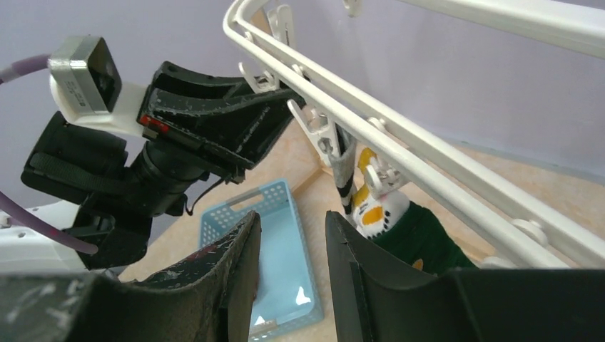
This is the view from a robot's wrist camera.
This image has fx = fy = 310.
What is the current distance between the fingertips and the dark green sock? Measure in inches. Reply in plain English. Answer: My estimate: 4.8 inches.
